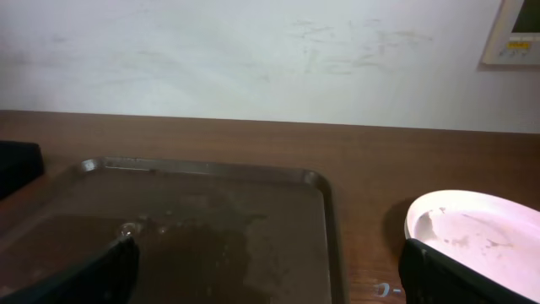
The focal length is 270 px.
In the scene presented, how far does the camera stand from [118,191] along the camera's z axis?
0.399 meters

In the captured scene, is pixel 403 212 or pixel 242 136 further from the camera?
pixel 242 136

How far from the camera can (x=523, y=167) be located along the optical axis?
45.4 centimetres

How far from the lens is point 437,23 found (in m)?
0.496

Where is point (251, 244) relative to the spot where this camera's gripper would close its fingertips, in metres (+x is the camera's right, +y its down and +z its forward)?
(-0.018, 0.072, 0.218)

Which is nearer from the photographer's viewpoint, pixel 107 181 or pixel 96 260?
pixel 96 260

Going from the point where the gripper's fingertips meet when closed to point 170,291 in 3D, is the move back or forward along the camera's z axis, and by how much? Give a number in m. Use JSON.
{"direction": "forward", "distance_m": 0.167}

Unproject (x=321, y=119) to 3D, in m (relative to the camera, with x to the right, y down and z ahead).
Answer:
(0.121, -0.071, 0.619)

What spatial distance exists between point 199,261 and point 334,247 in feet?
0.484

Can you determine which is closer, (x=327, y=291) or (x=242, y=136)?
(x=327, y=291)

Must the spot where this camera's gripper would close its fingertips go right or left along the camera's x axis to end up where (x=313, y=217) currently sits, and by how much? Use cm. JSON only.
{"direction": "right", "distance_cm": 5.9}

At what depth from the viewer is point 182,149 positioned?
1.679ft

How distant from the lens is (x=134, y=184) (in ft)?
1.357

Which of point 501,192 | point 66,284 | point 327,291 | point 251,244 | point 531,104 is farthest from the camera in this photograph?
point 531,104

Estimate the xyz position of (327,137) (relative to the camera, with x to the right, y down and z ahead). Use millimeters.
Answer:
(122, -28, 555)

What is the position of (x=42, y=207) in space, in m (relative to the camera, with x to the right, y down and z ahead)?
(-0.305, 0.076, 0.367)

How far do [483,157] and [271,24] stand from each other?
46.3cm

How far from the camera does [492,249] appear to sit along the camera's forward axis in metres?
0.302

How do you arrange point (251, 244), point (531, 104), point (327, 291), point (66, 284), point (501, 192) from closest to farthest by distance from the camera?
point (66, 284) < point (327, 291) < point (251, 244) < point (501, 192) < point (531, 104)

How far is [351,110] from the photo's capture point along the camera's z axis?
1.965ft

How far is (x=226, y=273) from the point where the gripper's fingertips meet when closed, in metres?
0.210

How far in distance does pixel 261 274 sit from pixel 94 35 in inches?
24.18

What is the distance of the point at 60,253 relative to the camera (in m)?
0.300

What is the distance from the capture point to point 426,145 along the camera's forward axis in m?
0.524

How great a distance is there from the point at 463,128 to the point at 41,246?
0.751 m

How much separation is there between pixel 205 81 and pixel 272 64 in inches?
6.18

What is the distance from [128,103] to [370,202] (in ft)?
1.935
